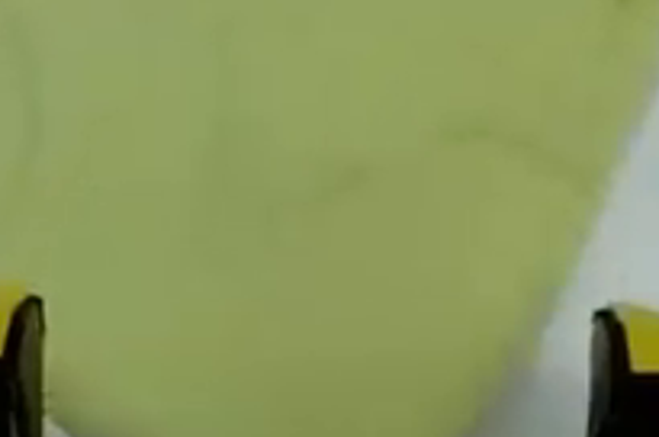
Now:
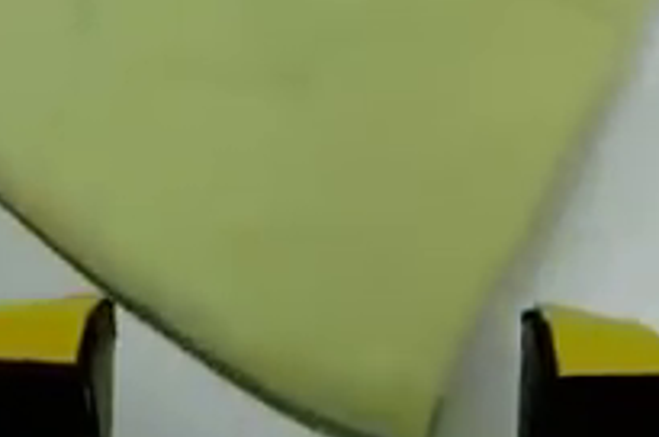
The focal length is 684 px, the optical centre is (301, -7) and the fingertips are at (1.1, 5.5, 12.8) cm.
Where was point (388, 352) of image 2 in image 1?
out of view
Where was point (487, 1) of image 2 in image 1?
[447, 140]
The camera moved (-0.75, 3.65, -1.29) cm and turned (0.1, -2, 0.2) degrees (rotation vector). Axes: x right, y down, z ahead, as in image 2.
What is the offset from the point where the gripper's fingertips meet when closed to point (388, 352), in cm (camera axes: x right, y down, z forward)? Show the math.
In image 1: out of view, so can't triangulate
Estimated depth ~ 13.4 cm
Right of the camera ~ 1.9 cm
Down from the camera ~ 7.9 cm
Offset = (right, down, depth) - fingertips = (1.9, 7.9, 13.4) - (1.1, 5.5, 12.8) = (0.8, 2.4, 0.6) cm
Between the fingers? no
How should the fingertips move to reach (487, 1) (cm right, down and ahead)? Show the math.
In image 1: (447, 140)
Lens distortion: small
With the camera's turn undone = (447, 140) rotated by (-0.1, 2, -0.2) degrees = (473, 142)
Disparity in y = 142 - 1 = 141 px
Pixels from centre = 142 - (-7) = 149 px
Depth = (focal length * move down - pixels from centre * move ahead) / disparity = (684 * 3.65 - 149 * (-1.29)) / 141 = (2496.6 - (-192.21)) / 141 = 2688.81 / 141 = 19.1 cm
Right of the camera = (x - centre x) * depth / focal length = (487 - 301) * 19.1 / 684 = 5.2 cm
Down from the camera = (y - centre y) * depth / focal length = (1 - (-7)) * 19.1 / 684 = 0.2 cm
Offset = (right, down, depth) - fingertips = (5.2, 0.2, 19.1) - (1.1, 5.5, 12.8) = (4.1, -5.3, 6.3) cm
Between the fingers? no
